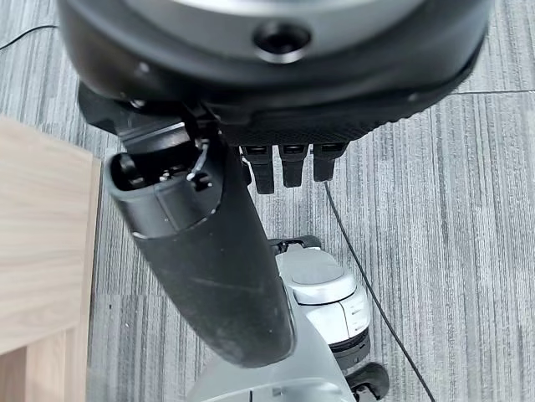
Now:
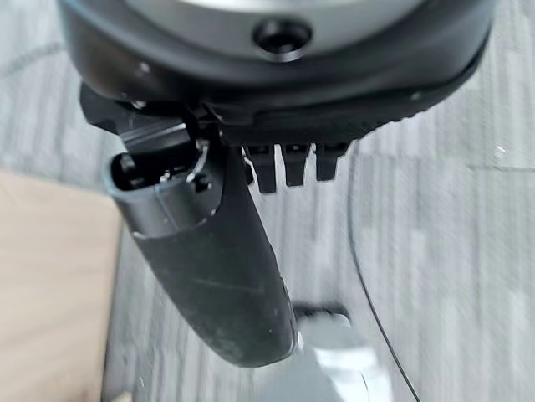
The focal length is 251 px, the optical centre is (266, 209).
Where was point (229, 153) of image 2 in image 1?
on the gripper
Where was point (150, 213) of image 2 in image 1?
on the gripper
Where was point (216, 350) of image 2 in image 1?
on the gripper
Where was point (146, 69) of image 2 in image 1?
on the gripper
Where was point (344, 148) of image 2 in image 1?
on the gripper
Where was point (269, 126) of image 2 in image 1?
on the gripper
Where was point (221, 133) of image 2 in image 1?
on the gripper
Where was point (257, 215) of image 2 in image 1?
on the gripper
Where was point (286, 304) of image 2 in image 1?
on the gripper
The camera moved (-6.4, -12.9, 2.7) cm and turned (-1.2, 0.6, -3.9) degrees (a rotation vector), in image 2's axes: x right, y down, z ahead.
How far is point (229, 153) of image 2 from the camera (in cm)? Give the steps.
Match in image 1: it moves with the camera, so can't triangulate
Depth by eye ≈ 6.8 cm
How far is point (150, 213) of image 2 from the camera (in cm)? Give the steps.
Match in image 1: it moves with the camera, so can't triangulate
Depth by eye ≈ 6.2 cm
